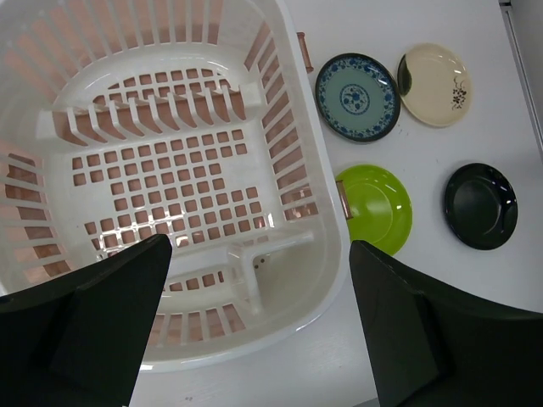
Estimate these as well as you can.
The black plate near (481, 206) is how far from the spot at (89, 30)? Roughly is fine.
64 centimetres
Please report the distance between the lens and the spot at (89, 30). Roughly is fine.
38 centimetres
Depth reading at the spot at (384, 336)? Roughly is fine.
10 centimetres
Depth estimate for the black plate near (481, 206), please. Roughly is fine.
57 centimetres
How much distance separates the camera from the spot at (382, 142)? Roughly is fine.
55 centimetres
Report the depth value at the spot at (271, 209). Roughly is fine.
48 centimetres
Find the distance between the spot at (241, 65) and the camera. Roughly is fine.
48 centimetres
